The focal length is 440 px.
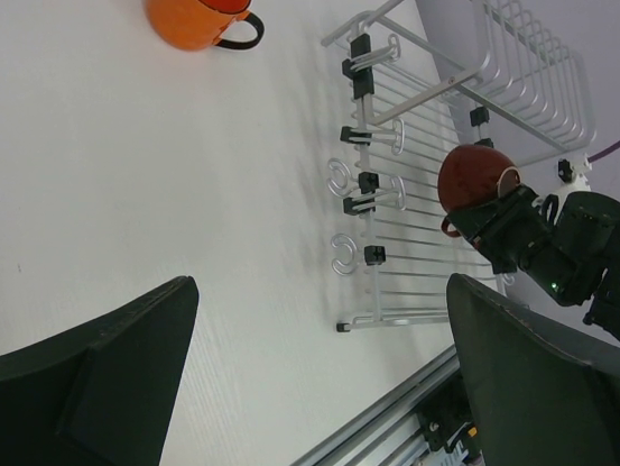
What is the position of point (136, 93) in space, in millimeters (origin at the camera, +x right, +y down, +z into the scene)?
(-178, -143, 449)

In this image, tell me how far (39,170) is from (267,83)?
29.1 cm

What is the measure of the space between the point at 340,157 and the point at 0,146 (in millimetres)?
397

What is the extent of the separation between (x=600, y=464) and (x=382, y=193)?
45.7cm

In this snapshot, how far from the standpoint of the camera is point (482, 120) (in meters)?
0.76

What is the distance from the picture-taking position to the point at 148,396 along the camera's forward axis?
0.11 metres

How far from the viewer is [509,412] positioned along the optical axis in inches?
3.89

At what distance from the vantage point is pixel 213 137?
496mm

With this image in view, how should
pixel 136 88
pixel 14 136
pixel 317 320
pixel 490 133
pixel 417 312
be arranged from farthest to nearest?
1. pixel 490 133
2. pixel 417 312
3. pixel 317 320
4. pixel 136 88
5. pixel 14 136

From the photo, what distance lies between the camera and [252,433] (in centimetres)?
45.5

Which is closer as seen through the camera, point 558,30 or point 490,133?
point 558,30

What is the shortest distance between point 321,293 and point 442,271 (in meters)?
0.26

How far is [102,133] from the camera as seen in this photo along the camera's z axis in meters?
0.42

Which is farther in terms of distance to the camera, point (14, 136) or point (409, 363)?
point (409, 363)

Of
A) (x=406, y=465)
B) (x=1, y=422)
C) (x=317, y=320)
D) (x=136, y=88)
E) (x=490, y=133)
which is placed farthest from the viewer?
(x=490, y=133)

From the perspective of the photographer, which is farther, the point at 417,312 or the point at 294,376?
the point at 417,312

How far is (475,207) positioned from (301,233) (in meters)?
0.24

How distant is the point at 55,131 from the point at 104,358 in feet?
1.23

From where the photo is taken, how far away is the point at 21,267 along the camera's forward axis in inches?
14.09

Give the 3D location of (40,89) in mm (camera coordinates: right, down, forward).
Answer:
(-242, -129, 393)

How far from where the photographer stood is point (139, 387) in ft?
0.34

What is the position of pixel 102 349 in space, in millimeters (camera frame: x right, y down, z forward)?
(-41, 23, 88)

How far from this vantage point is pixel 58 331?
1.198ft
